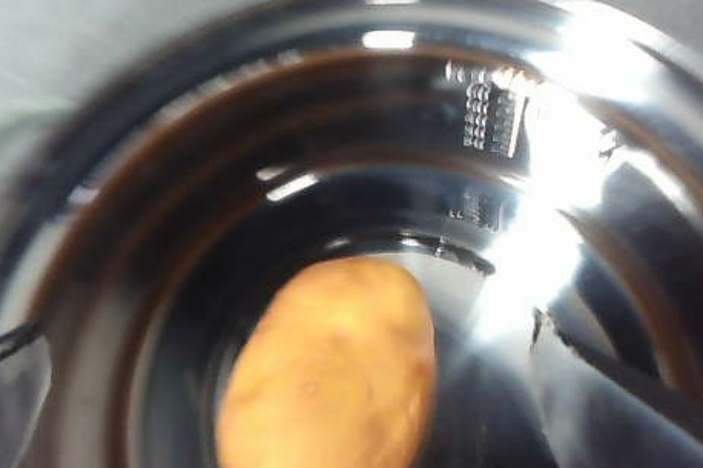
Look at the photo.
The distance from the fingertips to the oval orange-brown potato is 2.6 inches.
